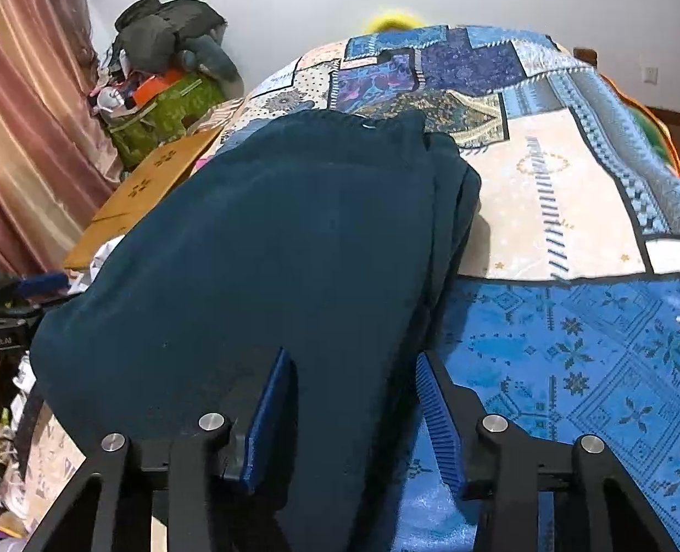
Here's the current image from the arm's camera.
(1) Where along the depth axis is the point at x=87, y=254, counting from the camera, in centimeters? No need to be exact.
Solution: 65 centimeters or so.
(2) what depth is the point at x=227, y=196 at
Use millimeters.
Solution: It's 208 millimeters away.
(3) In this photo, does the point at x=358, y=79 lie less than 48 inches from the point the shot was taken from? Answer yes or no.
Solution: yes
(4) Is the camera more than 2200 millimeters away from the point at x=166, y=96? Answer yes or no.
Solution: no
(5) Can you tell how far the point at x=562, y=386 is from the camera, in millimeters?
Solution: About 129 millimeters.
